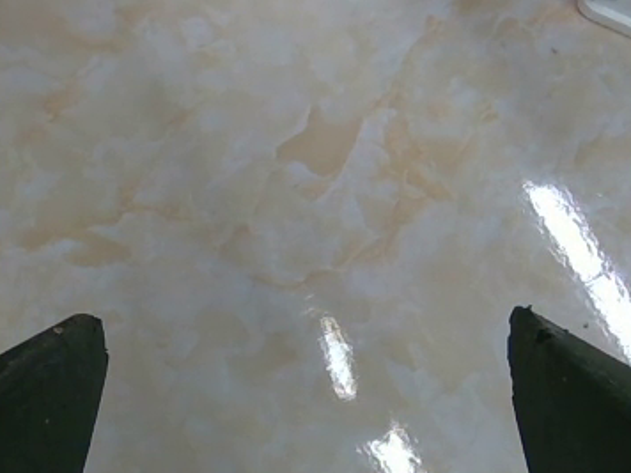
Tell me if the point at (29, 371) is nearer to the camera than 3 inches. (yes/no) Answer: no
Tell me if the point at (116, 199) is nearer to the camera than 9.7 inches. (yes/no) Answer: no
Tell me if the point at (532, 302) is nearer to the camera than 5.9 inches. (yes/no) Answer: no
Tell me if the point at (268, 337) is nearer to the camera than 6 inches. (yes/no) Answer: no
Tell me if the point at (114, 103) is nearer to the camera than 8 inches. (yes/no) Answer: no
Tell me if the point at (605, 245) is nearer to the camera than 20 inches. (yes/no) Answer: yes
